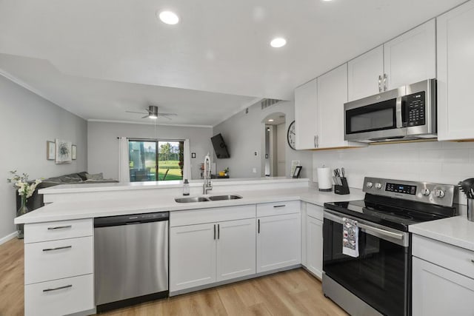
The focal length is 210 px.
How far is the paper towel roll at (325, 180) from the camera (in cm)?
266.7
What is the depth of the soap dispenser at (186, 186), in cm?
249.2
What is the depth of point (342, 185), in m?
2.447
